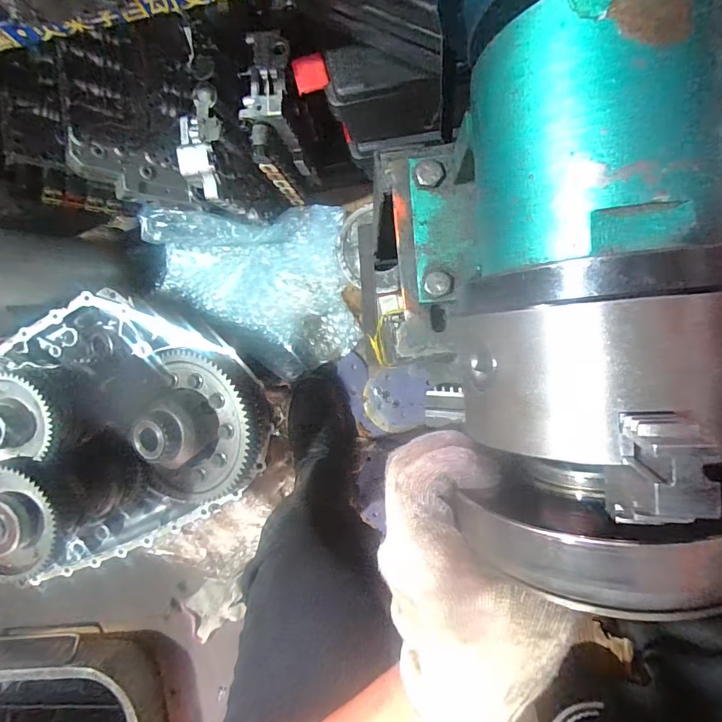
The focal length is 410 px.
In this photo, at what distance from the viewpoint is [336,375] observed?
2.460 feet

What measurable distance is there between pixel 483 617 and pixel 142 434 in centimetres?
50.0

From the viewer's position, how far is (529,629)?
7.27 inches

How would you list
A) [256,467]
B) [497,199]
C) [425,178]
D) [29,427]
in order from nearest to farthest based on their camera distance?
[497,199] < [425,178] < [29,427] < [256,467]

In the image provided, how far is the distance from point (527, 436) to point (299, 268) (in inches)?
24.32

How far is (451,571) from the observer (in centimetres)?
18.8

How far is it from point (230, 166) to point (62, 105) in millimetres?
246

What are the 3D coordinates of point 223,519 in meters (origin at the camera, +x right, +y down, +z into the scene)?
(-0.264, 0.304, 0.789)

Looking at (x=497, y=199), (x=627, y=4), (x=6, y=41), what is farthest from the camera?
(x=6, y=41)

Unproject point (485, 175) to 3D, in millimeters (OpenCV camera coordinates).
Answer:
(60, -89, 196)

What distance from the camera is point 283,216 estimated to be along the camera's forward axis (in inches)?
27.53

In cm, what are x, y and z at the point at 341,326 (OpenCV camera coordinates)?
(-3.6, -6.4, 75.0)

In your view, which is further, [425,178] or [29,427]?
[29,427]

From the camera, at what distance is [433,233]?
0.288 m

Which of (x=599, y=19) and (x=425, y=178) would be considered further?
(x=425, y=178)

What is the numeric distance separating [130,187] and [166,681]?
0.956 metres

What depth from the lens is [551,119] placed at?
170 mm

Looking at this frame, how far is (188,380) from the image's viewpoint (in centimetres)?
59.4

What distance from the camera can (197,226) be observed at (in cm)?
67.1

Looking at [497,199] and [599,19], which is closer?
[599,19]

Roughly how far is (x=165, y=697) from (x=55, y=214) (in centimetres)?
97.8

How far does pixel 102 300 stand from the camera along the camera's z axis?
2.096 feet

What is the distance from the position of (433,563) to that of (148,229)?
0.683 meters
